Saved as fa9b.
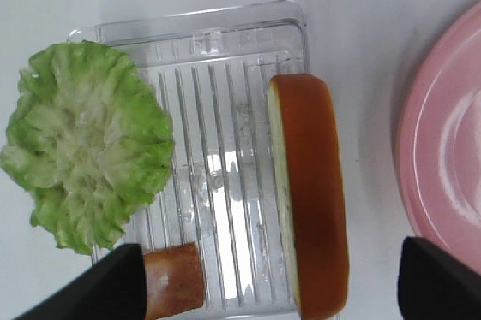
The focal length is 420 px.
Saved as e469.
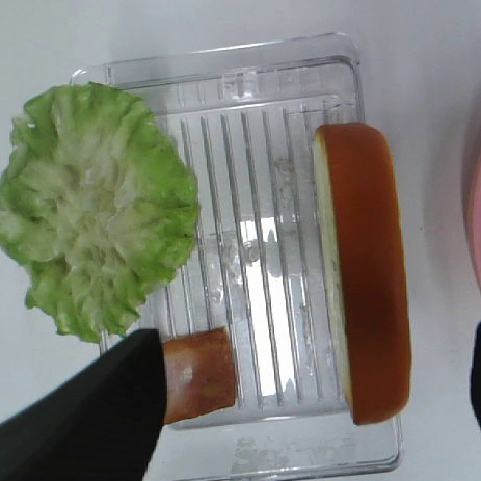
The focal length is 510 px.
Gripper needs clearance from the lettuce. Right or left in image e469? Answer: right
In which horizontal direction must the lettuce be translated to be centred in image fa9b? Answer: right
